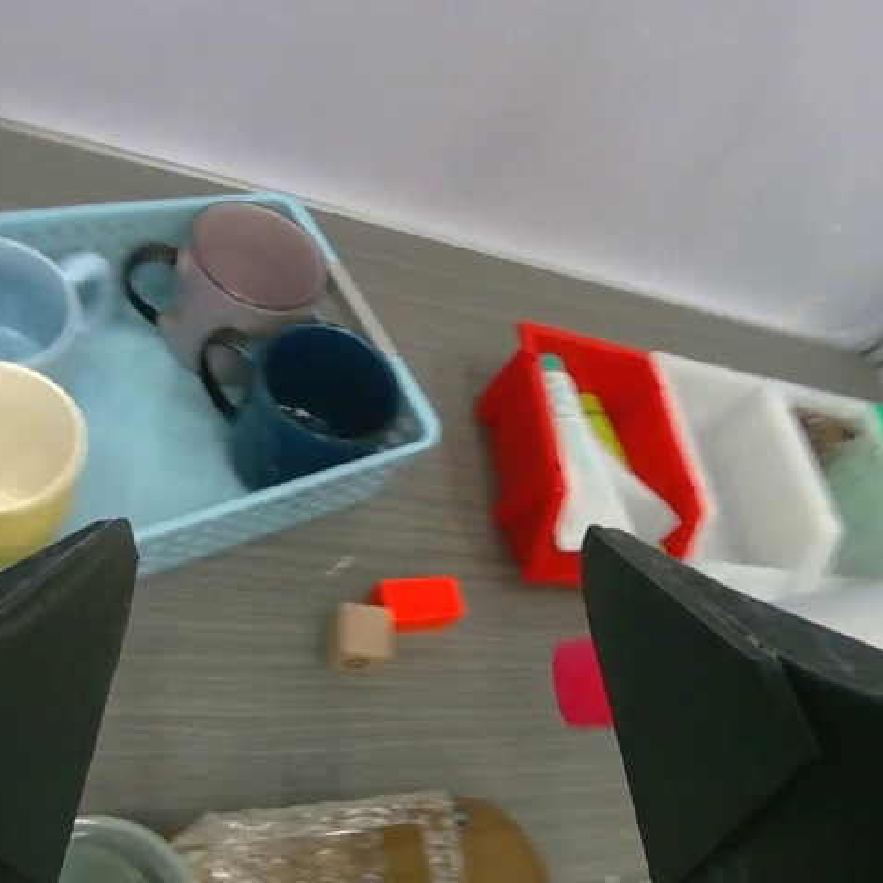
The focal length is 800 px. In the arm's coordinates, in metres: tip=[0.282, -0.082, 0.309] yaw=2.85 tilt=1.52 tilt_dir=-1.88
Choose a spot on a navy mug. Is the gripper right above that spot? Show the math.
Navy mug: at (302, 433)
Going straight down, the gripper lands at: (104, 834)
Gap right in the picture ~ 0.055 m
Gap up in the picture ~ 0.187 m
Picture right, in the arm's axes = (cos(yaw), sin(yaw)) = (cos(2.85), sin(2.85)) = (-0.958, 0.287)
Picture up, in the arm's axes = (-sin(yaw), cos(yaw)) = (-0.287, -0.958)
Move = gap right * picture right + gap up * picture up = 0.055 * (-0.958, 0.287) + 0.187 * (-0.287, -0.958) = (-0.106, -0.163) m
Target = tip + move = (0.282, -0.082) + (-0.106, -0.163) = (0.176, -0.245) m
Distance to move = sqrt((-0.106)**2 + (-0.163)**2) = 0.194 m
Lined up (within 0.02 m)? 0.194 >= 0.02, so no
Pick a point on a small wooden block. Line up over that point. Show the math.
Small wooden block: at (361, 626)
Going straight down, the gripper lands at: (104, 834)
Gap right in the picture ~ 0.115 m
Gap up in the picture ~ 0.111 m
Picture right, in the arm's axes = (cos(yaw), sin(yaw)) = (cos(2.85), sin(2.85)) = (-0.958, 0.287)
Picture up, in the arm's axes = (-sin(yaw), cos(yaw)) = (-0.287, -0.958)
Move = gap right * picture right + gap up * picture up = 0.115 * (-0.958, 0.287) + 0.111 * (-0.287, -0.958) = (-0.142, -0.073) m
Target = tip + move = (0.282, -0.082) + (-0.142, -0.073) = (0.140, -0.155) m
Distance to move = sqrt((-0.142)**2 + (-0.073)**2) = 0.160 m
Lined up to begin with (within 0.02 m)? 0.160 >= 0.02, so no
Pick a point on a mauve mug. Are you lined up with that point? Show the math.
Mauve mug: at (247, 265)
Going straight down, the gripper lands at: (104, 834)
Gap right in the picture ~ 0.013 m
Gap up in the picture ~ 0.299 m
Picture right, in the arm's axes = (cos(yaw), sin(yaw)) = (cos(2.85), sin(2.85)) = (-0.958, 0.287)
Picture up, in the arm's axes = (-sin(yaw), cos(yaw)) = (-0.287, -0.958)
Move = gap right * picture right + gap up * picture up = 0.013 * (-0.958, 0.287) + 0.299 * (-0.287, -0.958) = (-0.098, -0.283) m
Target = tip + move = (0.282, -0.082) + (-0.098, -0.283) = (0.184, -0.365) m
Distance to move = sqrt((-0.098)**2 + (-0.283)**2) = 0.299 m
Lined up (within 0.02 m)? 0.299 >= 0.02, so no
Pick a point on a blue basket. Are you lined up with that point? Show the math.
Blue basket: at (155, 424)
Going straight down, the gripper lands at: (104, 834)
Gap right in the picture ~ -0.014 m (measured parallel to the ground, though from here the point appears right of the landing spot)
Gap up in the picture ~ 0.232 m
Picture right, in the arm's axes = (cos(yaw), sin(yaw)) = (cos(2.85), sin(2.85)) = (-0.958, 0.287)
Picture up, in the arm's axes = (-sin(yaw), cos(yaw)) = (-0.287, -0.958)
Move = gap right * picture right + gap up * picture up = -0.014 * (-0.958, 0.287) + 0.232 * (-0.287, -0.958) = (-0.053, -0.226) m
Target = tip + move = (0.282, -0.082) + (-0.053, -0.226) = (0.229, -0.308) m
Distance to move = sqrt((-0.053)**2 + (-0.226)**2) = 0.232 m
Lined up (within 0.02 m)? 0.232 >= 0.02, so no
